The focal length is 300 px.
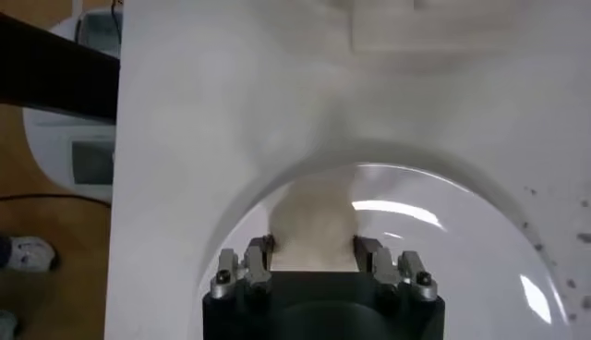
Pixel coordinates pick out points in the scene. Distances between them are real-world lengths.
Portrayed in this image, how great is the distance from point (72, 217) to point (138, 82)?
3.322ft

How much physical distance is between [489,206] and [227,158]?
0.237 m

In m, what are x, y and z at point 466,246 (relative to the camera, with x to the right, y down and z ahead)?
(0.147, 0.066, 0.263)

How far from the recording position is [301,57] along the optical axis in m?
0.293

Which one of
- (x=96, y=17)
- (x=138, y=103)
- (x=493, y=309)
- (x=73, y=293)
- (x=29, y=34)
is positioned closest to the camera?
(x=493, y=309)

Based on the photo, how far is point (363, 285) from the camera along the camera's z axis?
15.5cm

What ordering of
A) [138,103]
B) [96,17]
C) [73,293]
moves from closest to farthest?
[138,103] → [96,17] → [73,293]

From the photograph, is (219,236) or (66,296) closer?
(219,236)

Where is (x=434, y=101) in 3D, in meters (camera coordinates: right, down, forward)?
(0.127, -0.065, 0.281)

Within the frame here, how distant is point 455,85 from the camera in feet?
0.921

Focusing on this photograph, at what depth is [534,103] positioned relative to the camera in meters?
0.274

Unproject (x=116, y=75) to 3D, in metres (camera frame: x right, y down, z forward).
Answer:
(-0.460, -0.242, 0.758)

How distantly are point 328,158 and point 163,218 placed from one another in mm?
170

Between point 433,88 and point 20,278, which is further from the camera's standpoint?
point 20,278

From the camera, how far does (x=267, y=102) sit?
0.961ft

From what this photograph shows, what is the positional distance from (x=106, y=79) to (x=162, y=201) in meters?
0.609

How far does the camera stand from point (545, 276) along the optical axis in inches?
9.99

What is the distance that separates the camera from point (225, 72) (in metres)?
0.298

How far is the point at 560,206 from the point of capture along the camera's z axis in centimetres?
26.8

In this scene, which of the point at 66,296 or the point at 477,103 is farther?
the point at 66,296

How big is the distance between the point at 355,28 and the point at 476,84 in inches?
4.93

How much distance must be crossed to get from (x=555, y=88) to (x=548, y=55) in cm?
3.1

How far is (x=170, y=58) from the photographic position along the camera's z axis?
0.997 feet
